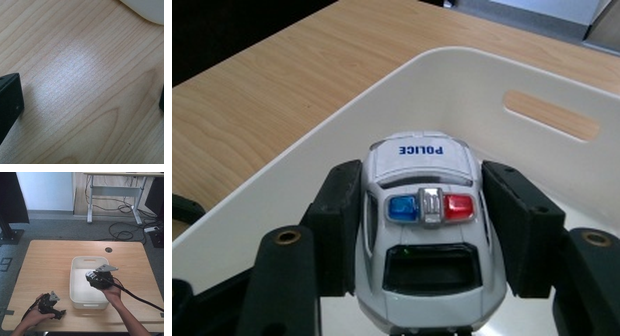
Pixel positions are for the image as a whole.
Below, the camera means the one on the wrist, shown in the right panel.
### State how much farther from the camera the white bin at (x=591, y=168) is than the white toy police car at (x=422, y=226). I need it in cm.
It's 14.4 centimeters farther away.

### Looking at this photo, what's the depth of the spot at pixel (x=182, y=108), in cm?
Around 35.4 centimeters.

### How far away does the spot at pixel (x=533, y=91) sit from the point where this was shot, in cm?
Its depth is about 22.3 centimeters.

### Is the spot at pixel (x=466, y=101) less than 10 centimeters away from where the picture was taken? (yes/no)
no

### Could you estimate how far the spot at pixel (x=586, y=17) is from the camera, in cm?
Approximately 145.3 centimeters.

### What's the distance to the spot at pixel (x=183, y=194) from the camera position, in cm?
About 27.6 centimeters.

